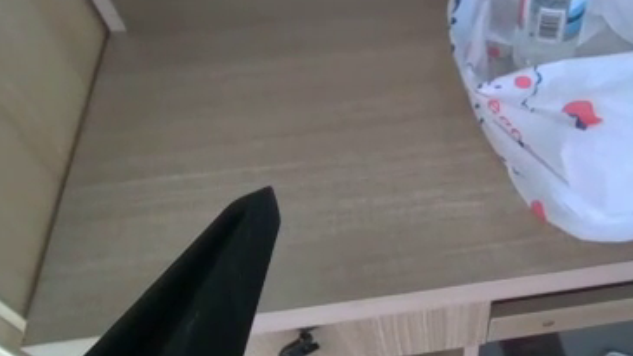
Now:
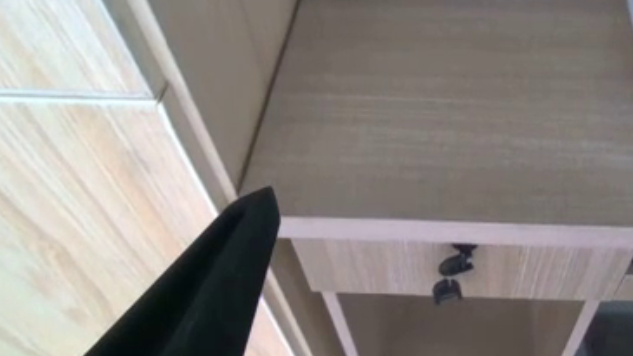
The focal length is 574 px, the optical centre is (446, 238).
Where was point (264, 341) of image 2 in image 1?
out of view
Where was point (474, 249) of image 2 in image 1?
[313, 330]
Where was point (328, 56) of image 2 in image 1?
[131, 135]
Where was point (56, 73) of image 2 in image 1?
out of view
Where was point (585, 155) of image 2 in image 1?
[419, 207]
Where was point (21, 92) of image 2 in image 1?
out of view
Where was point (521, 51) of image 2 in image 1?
[346, 97]
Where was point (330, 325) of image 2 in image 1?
out of view
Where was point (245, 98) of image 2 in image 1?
[19, 208]
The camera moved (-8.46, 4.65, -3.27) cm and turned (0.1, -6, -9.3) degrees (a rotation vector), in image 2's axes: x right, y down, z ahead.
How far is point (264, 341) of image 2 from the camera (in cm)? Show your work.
In image 1: out of view, so can't triangulate
Estimated depth ≈ 62.5 cm
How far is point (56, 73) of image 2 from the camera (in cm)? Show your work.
In image 1: out of view, so can't triangulate
Estimated depth ≈ 32.4 cm
